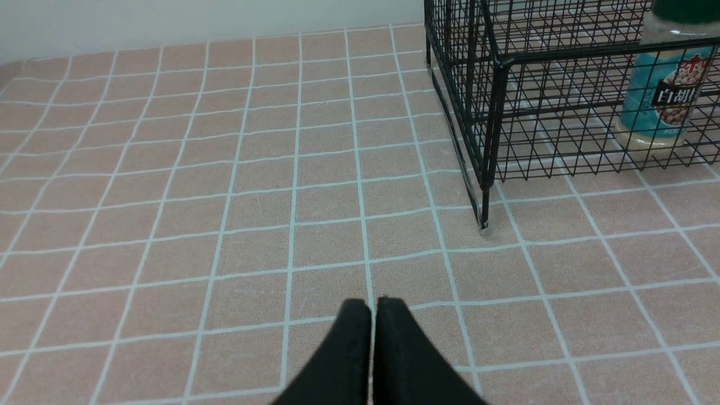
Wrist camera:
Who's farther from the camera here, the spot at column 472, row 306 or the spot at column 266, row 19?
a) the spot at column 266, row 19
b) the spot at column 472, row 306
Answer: a) the spot at column 266, row 19
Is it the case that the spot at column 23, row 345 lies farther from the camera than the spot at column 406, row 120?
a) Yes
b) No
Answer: b) No
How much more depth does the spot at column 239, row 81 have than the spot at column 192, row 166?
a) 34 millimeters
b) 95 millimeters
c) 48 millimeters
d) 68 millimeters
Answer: b) 95 millimeters
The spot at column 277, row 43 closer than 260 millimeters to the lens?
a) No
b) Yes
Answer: a) No
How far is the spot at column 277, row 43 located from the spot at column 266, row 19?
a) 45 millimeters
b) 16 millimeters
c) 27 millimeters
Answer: c) 27 millimeters
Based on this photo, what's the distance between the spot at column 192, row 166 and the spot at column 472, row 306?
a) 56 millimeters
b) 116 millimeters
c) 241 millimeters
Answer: c) 241 millimeters
